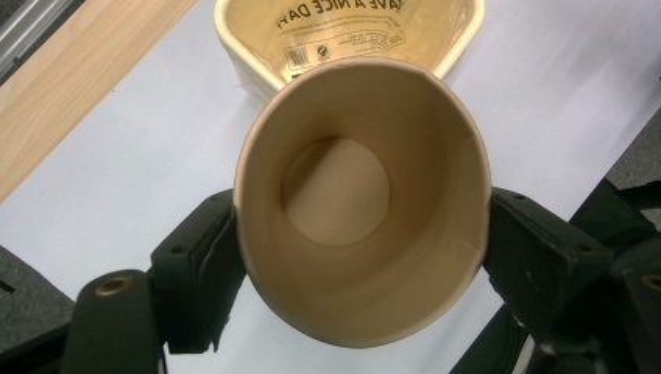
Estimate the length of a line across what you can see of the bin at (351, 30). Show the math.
Real size ≈ 17.3 cm
Edges: (225, 45), (466, 45)
Size in pixels = 466 - 225 = 241 px
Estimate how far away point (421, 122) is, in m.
0.094
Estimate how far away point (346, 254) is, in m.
0.130
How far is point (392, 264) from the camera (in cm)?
10.5
